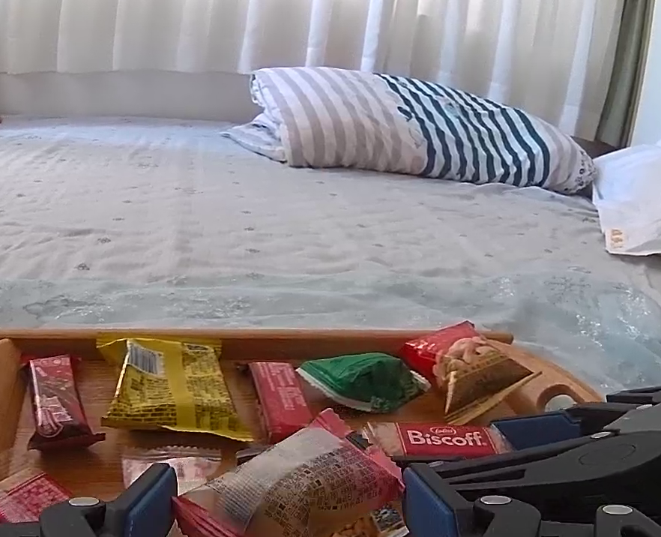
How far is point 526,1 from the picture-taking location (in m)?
1.572

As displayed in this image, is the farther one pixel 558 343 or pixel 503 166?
pixel 503 166

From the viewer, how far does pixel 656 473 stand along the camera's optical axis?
13.6cm

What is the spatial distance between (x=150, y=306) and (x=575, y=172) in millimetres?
1268

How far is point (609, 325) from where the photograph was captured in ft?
1.503

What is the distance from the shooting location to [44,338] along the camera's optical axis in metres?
0.295

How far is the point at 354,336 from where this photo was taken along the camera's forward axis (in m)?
0.363

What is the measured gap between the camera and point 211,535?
12.5 cm

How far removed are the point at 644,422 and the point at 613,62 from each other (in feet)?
6.376

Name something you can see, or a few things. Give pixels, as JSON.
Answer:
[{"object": "clear-and-pink snack packet", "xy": [297, 505]}]

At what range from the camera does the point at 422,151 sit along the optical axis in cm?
118.0

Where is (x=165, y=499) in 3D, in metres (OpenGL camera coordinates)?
(-0.039, -0.055, -0.121)

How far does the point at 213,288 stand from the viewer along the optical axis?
17.41 inches

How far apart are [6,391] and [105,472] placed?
7.7cm

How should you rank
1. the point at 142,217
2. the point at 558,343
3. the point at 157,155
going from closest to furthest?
the point at 558,343, the point at 142,217, the point at 157,155

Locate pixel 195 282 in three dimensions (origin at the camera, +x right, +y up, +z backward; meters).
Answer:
(-0.110, -0.010, -0.450)

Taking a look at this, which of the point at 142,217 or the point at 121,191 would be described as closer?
the point at 142,217

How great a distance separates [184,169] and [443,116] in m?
0.654
